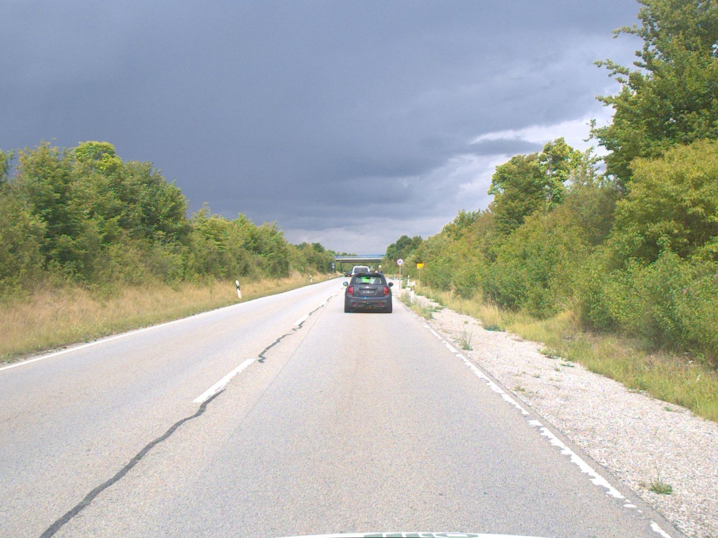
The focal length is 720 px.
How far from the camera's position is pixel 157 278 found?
37553mm

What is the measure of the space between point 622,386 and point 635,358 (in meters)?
1.85

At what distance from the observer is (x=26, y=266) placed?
22910 millimetres

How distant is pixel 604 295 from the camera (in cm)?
1655

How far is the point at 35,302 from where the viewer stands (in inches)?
853

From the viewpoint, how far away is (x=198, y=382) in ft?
32.7

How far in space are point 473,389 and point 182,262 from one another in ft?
114

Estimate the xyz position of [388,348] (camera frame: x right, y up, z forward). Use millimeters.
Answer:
(591, -1514, 14557)

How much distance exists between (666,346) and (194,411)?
9034 millimetres

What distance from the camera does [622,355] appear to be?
551 inches

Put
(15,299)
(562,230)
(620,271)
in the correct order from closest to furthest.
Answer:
(620,271) < (15,299) < (562,230)

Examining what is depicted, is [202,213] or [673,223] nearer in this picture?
[673,223]

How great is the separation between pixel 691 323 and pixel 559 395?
3.82 meters

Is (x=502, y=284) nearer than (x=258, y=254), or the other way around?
(x=502, y=284)

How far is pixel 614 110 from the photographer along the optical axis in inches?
890

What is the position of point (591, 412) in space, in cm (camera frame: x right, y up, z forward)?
(266, -156, 822)

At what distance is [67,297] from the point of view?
2461 cm

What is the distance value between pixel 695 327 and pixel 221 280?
43.2m

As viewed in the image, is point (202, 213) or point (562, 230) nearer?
point (562, 230)

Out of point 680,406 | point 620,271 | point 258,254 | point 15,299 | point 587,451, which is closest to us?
point 587,451

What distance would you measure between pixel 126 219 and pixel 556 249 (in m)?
21.1

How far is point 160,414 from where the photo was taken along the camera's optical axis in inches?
306

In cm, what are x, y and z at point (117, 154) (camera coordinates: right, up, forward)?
(-1253, 567, 3810)
